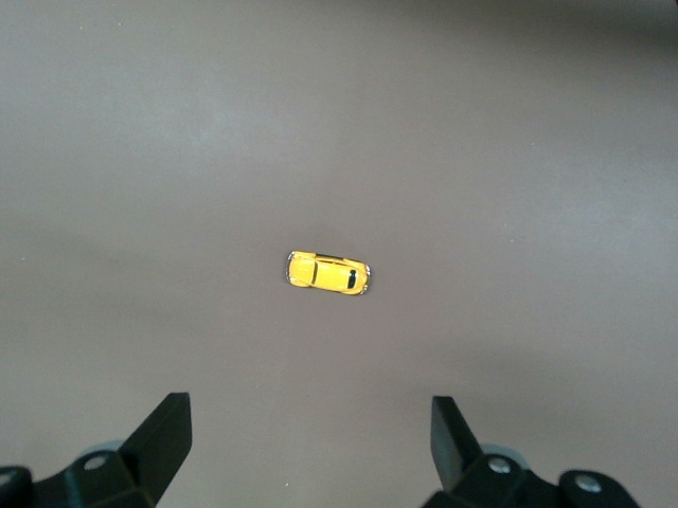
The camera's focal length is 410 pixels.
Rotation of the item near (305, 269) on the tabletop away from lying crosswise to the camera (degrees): 8
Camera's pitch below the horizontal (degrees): 83
